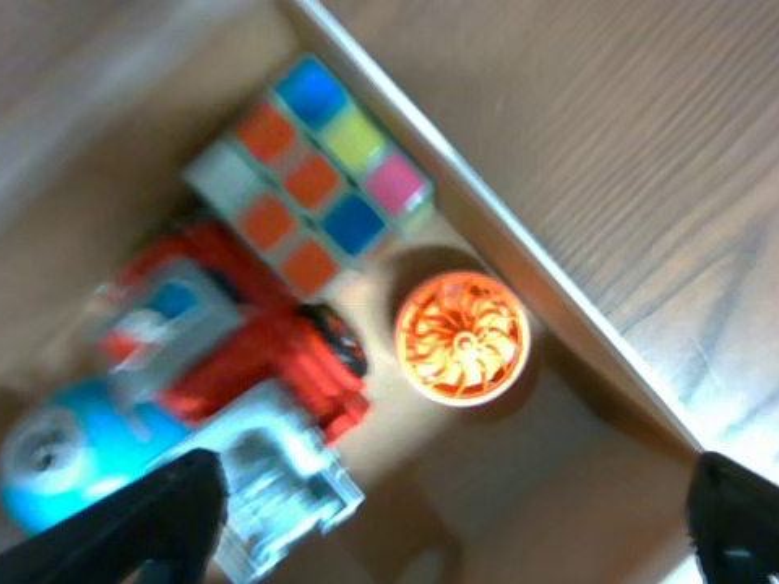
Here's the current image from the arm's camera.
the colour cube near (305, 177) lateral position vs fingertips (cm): left 4.5
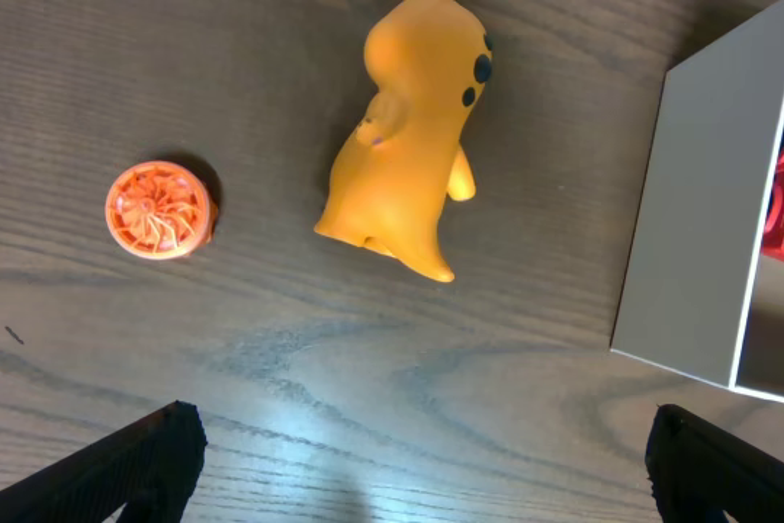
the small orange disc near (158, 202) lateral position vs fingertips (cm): left 13.6
